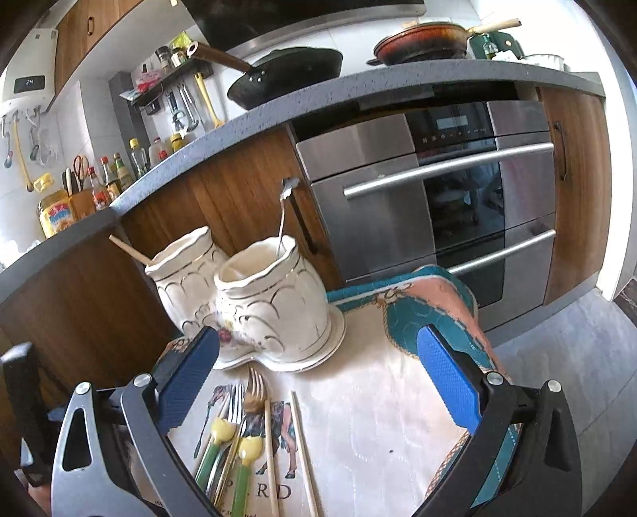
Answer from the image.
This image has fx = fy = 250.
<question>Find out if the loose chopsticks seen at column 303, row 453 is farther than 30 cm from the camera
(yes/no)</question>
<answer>No.</answer>
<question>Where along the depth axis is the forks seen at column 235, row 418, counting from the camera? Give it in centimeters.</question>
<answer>19.6</answer>
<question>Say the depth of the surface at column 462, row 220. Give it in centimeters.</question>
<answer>43.6</answer>
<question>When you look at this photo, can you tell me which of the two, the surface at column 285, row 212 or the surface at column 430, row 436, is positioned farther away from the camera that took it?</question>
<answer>surface at column 285, row 212</answer>
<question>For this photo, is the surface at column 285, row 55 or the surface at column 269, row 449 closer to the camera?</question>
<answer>surface at column 269, row 449</answer>
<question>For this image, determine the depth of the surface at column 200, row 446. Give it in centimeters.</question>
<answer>17.1</answer>
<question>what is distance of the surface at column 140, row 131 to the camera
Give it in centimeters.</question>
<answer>81.0</answer>
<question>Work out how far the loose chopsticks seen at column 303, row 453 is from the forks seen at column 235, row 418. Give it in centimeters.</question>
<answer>8.6</answer>
